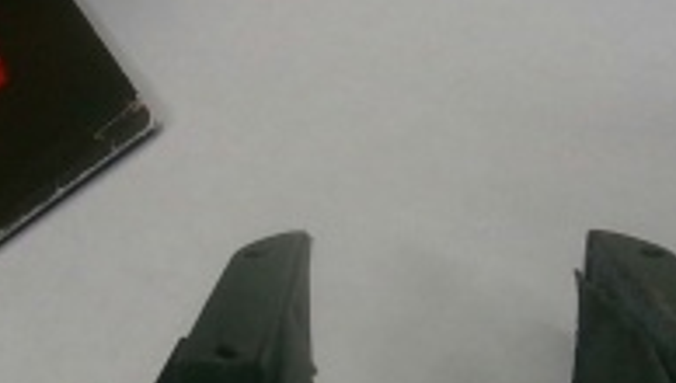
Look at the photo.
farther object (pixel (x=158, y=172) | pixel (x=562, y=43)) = Pixel (x=158, y=172)
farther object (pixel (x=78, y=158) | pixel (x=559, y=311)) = Pixel (x=78, y=158)
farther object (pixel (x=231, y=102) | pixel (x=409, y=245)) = Pixel (x=231, y=102)
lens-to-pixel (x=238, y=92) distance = 19.6 cm
